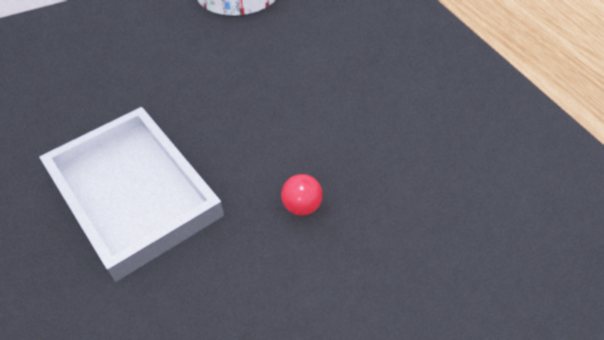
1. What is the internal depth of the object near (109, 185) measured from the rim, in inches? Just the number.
0.4
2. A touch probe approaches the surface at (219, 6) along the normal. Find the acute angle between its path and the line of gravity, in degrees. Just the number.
90
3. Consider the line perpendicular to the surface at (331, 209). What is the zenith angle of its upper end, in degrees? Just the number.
0
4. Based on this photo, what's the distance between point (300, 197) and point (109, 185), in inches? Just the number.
5.5
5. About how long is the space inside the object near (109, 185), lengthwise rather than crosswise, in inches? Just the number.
4.1
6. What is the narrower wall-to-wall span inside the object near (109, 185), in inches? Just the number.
2.7
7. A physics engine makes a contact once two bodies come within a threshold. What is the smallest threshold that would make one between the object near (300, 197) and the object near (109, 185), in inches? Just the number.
1.6
